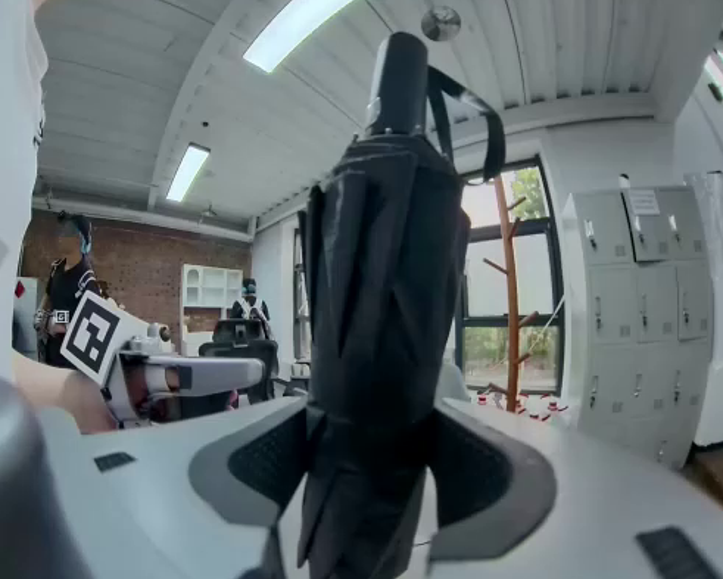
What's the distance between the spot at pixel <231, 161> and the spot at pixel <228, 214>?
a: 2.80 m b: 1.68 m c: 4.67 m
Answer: b
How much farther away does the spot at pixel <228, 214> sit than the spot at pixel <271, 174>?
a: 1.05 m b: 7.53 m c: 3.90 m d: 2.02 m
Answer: a
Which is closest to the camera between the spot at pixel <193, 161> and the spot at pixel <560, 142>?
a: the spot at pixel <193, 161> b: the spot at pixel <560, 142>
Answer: b
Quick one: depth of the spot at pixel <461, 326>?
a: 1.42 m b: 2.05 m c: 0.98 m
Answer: b
